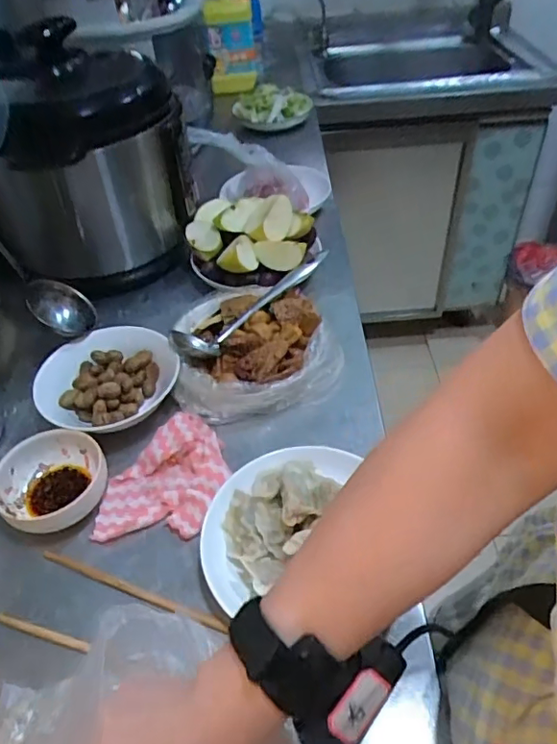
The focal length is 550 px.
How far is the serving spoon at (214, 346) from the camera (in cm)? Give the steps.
Opposite edges: (169, 337), (328, 253)
Real span across the line of sight ≈ 21.9 cm
Span in the image = √((328 − 169)² + (337 − 253)²) = 180 px
Distance = focal length × real span ÷ span in the image = 550 × 21.9 ÷ 180 = 66.9 cm
